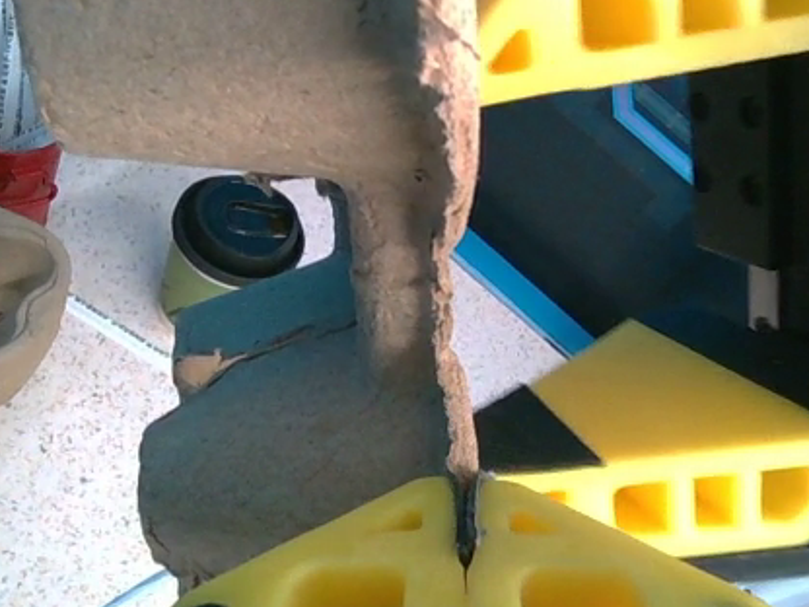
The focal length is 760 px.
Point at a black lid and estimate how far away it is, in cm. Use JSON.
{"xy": [238, 232], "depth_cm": 49.6}
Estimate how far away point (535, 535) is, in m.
0.075
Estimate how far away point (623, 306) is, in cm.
78.0
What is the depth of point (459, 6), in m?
0.080
